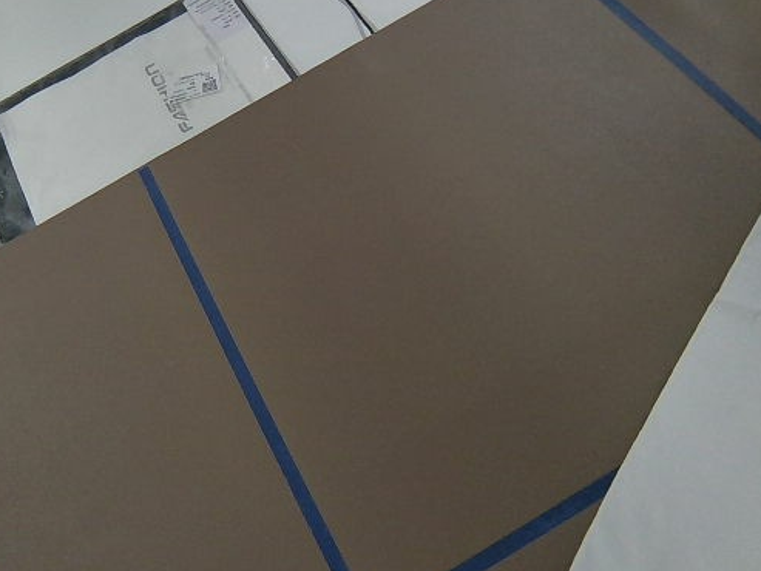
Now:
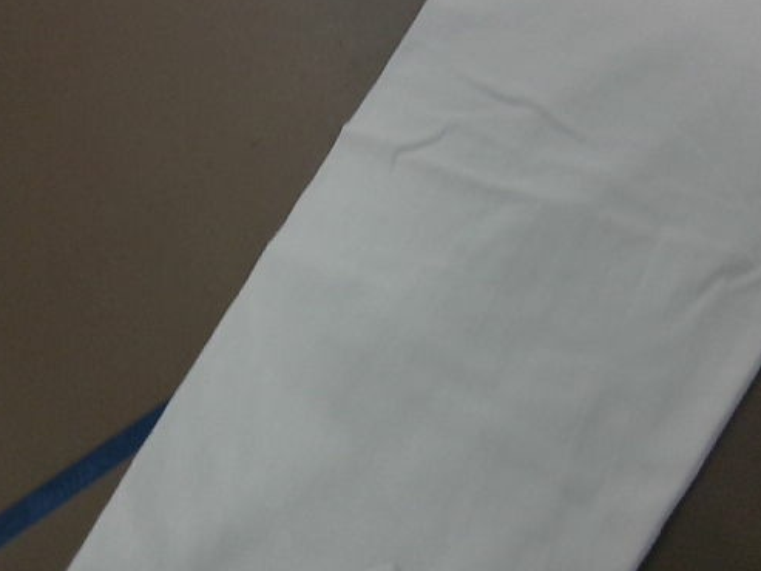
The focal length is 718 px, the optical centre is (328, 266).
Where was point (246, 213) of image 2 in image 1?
[650, 353]
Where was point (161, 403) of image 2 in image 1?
[610, 477]
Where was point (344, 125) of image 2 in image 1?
[716, 294]
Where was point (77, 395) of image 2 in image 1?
[557, 467]
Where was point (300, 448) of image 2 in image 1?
[703, 515]
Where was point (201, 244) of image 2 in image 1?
[622, 373]
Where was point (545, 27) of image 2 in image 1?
out of view
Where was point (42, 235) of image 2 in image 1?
[517, 359]
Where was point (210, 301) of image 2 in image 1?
[633, 413]
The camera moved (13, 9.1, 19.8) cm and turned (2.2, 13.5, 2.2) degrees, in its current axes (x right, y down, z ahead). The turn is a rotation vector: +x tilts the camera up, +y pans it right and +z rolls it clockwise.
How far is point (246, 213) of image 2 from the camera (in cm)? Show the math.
Same point in image 1: (650, 353)
Lens distortion: small
Without the rotation = (650, 353) rotated by (-2.2, -13.5, -2.2) degrees = (467, 365)
Parallax in x = 467 - 246 = 221 px
Pixels from centre = 467 - 328 = 139 px
Depth = (focal length · move right - pixels from centre · move ahead) / parallax = (718 · 13 - 139 · 19.8) / 221 = (9334 - 2752.2) / 221 = 6581.8 / 221 = 29.8 cm
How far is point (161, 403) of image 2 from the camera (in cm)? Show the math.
Same point in image 1: (610, 477)
Lens distortion: small
Without the rotation = (610, 477) rotated by (-2.2, -13.5, -2.2) degrees = (438, 486)
Parallax in x = 438 - 161 = 277 px
Pixels from centre = 438 - 328 = 110 px
Depth = (focal length · move right - pixels from centre · move ahead) / parallax = (718 · 13 - 110 · 19.8) / 277 = (9334 - 2178) / 277 = 7156 / 277 = 25.8 cm
